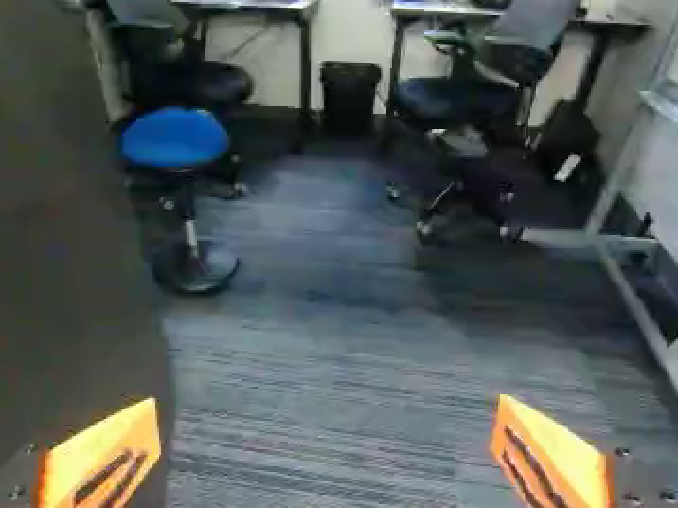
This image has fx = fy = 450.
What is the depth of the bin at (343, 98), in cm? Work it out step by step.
Real span ≈ 30.9 cm
Opposite edges: (324, 98), (374, 98)
Span in pixels = 374 − 324 = 50 px
Distance = focal length × real span / span in pixels = 450 × 30.9 / 50 = 278.1 cm
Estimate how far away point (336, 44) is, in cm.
283.2
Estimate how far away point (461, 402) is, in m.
1.31
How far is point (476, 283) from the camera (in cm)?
174.9
